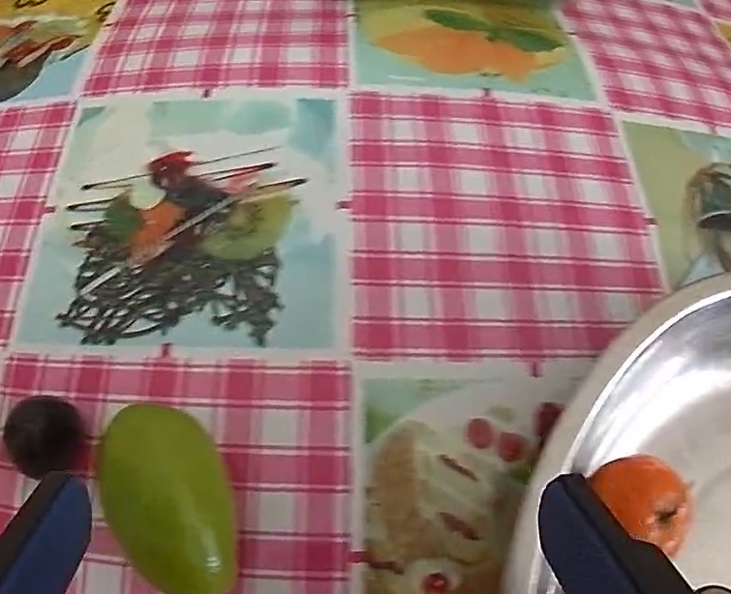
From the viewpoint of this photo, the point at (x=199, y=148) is 23 cm away.
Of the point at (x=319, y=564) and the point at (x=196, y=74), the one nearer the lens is the point at (x=319, y=564).
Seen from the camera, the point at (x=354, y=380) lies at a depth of 19 cm.
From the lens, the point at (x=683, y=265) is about 22 cm away.
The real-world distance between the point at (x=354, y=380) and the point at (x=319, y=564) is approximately 6 cm.
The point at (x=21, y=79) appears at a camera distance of 25 cm.
